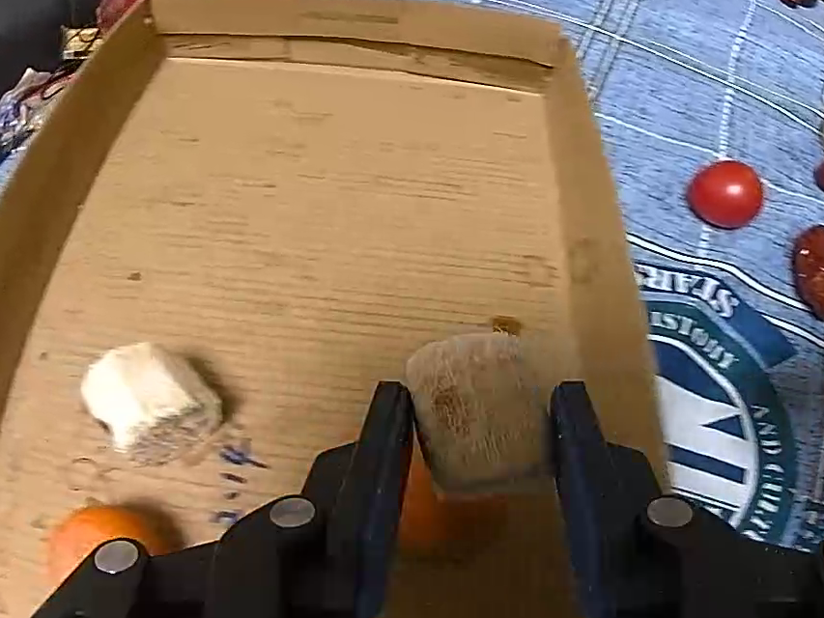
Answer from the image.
The camera is separated from the pale chunk @ 475,410 by 10.5 cm.
Width-wise, the pale chunk @ 475,410 comes in at 2.4 cm.
